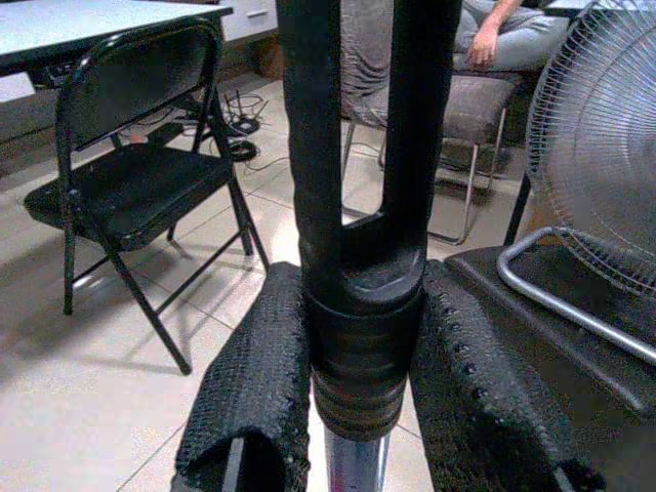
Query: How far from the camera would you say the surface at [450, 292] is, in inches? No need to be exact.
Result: 3 inches
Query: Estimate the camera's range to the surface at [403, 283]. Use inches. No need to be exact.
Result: 3 inches
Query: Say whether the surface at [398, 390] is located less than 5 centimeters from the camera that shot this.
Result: Nope
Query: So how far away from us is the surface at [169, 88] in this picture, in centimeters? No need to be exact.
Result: 84 centimeters
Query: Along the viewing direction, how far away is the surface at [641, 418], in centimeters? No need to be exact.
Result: 55 centimeters
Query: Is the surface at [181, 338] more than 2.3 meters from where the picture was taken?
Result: Nope
